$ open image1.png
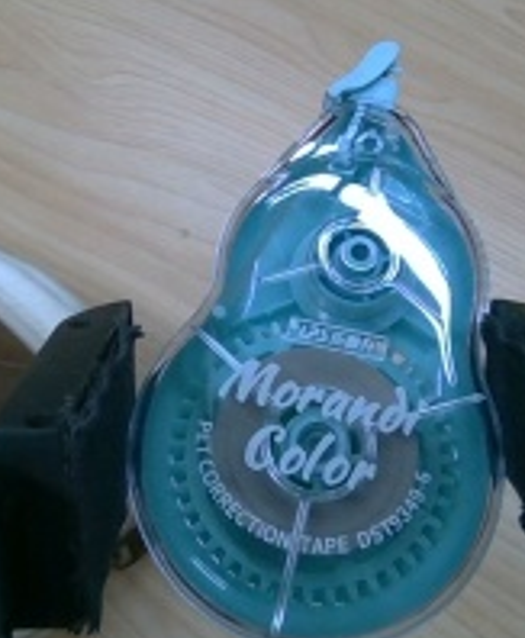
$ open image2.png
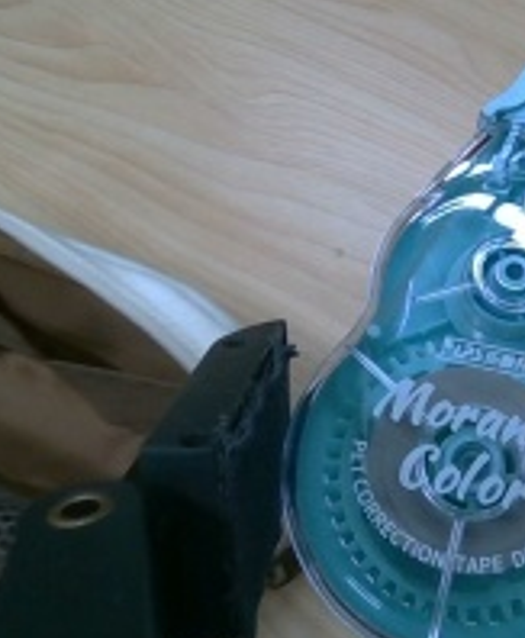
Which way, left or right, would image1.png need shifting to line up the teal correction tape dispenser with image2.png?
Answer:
right
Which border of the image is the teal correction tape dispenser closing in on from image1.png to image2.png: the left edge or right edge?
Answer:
right edge
